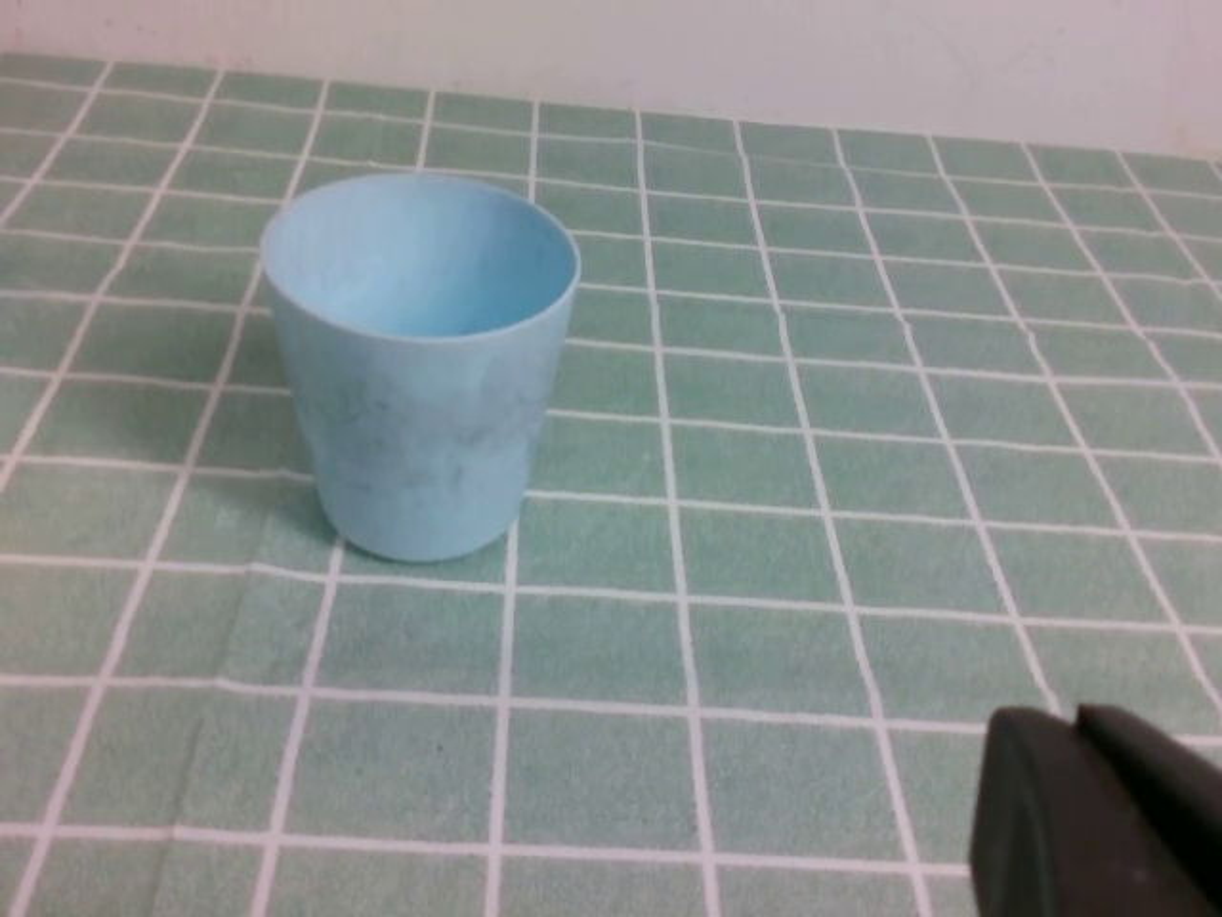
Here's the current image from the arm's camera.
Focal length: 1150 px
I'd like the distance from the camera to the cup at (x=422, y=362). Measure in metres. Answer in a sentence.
From where the picture was taken, the cup at (x=422, y=362) is about 0.270 metres away.

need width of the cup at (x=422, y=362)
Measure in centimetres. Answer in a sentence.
Side to side, the width of the cup at (x=422, y=362) is about 7.2 centimetres.

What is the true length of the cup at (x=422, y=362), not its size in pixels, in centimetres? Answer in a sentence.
The physical length of the cup at (x=422, y=362) comes to roughly 10.7 centimetres.

